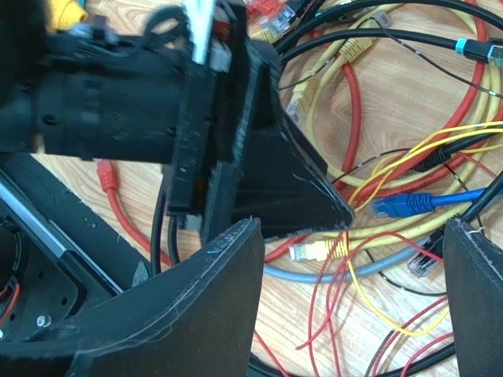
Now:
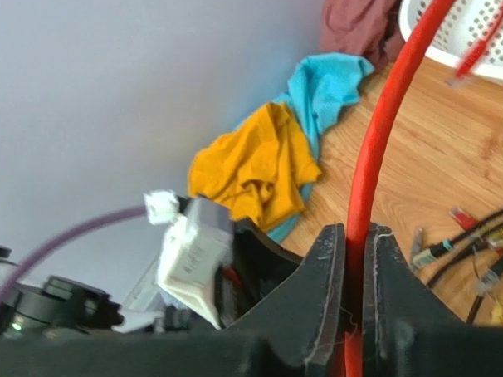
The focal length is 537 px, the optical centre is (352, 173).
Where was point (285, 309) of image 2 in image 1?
on the gripper
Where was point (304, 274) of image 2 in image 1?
on the gripper
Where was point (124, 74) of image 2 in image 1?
out of view
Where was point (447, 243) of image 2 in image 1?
hidden
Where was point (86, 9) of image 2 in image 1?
out of view
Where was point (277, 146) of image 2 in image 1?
out of view
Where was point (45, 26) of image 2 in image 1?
out of view
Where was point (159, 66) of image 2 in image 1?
out of view
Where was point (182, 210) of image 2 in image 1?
out of view
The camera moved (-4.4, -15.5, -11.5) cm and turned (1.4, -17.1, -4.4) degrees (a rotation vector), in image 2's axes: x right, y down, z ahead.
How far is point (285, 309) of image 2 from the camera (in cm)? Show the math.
Same point in image 1: it moves with the camera, so can't triangulate
Depth by eye ≈ 8.5 cm
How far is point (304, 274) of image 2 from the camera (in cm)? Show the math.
Same point in image 1: it moves with the camera, so can't triangulate
Depth by eye ≈ 10.2 cm
